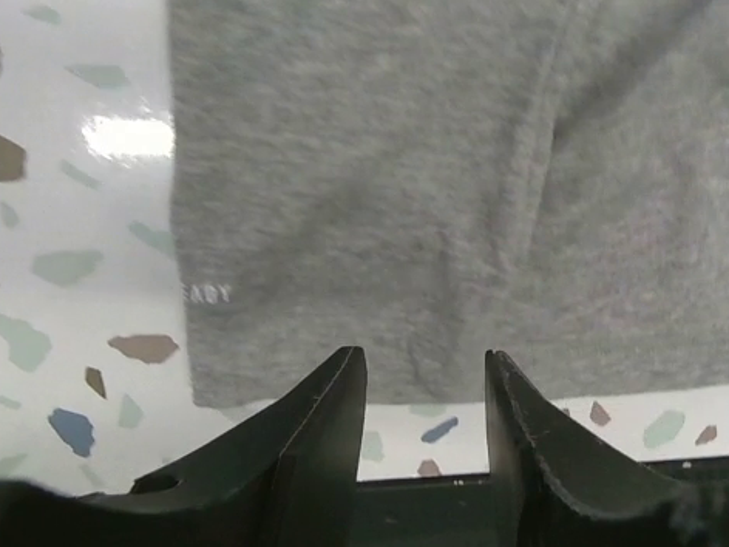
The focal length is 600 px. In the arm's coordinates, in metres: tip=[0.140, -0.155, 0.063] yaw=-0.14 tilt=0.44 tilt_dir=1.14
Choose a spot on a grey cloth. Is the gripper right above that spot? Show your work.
Grey cloth: at (609, 133)
Spot straight below the gripper: (406, 262)
Offset right in the image ≈ 0.066 m
Offset up in the image ≈ 0.043 m
Image right, in the arm's axes = (cos(yaw), sin(yaw)) = (cos(-0.14), sin(-0.14)) = (0.990, -0.140)
Image up, in the arm's axes = (-sin(yaw), cos(yaw)) = (0.140, 0.990)
Move = offset right × image right + offset up × image up = 0.066 × (0.990, -0.140) + 0.043 × (0.140, 0.990) = (0.071, 0.033) m
Goal = tip + move = (0.140, -0.155) + (0.071, 0.033) = (0.211, -0.122) m
Length of the move = √(0.071² + 0.033²) = 0.078 m
Lined up (within 0.02 m)? 0.078 ≥ 0.02, so no
